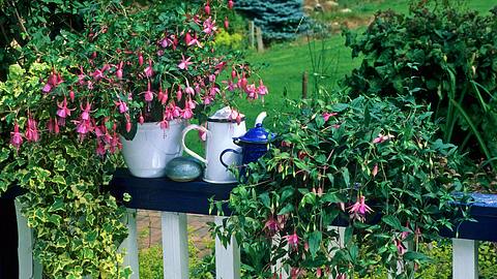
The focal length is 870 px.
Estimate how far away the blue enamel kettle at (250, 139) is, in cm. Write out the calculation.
Endpoints: (219, 157), (267, 114)
Physical span ≈ 16.9 cm
Span in the image = √((267 - 219)² + (157 - 114)²) = 64 px
Depth = focal length × physical span / span in the image = 870 × 16.9 / 64 = 229.7 cm
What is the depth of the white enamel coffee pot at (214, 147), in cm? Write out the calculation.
Endpoints: (224, 106), (224, 183)
Physical span ≈ 21.1 cm
Span in the image = 183 - 106 = 77 px
Depth = focal length × physical span / span in the image = 870 × 21.1 / 77 = 238.4 cm
